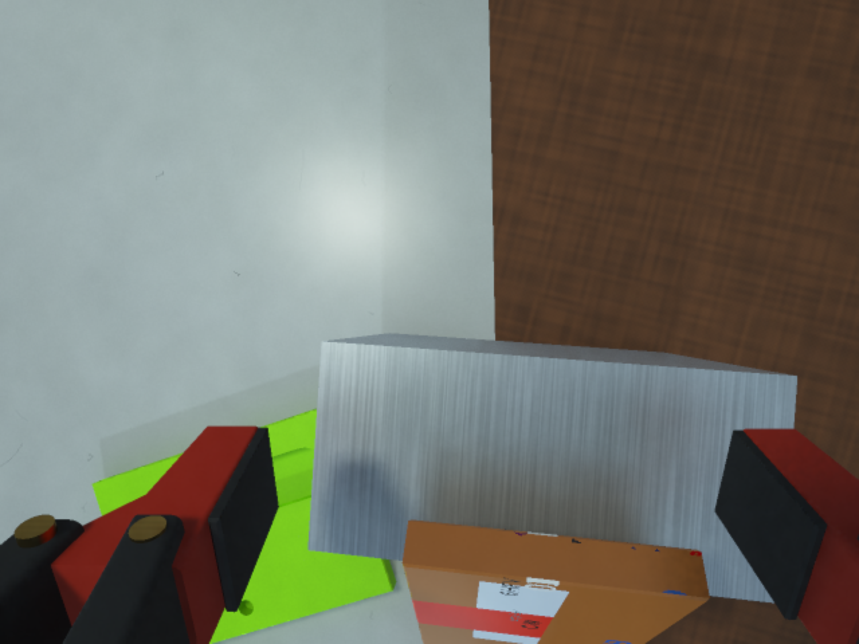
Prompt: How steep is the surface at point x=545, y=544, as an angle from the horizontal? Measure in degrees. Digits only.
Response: 39

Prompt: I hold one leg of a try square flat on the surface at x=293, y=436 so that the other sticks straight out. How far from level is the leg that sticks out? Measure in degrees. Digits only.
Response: 90

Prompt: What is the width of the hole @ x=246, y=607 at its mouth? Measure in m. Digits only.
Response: 0.007

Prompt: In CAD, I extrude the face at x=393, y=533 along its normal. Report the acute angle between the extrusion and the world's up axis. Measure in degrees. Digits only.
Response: 0

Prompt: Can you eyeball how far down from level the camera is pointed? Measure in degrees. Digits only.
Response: 84

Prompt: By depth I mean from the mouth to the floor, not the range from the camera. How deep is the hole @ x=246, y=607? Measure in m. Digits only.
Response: 0.006

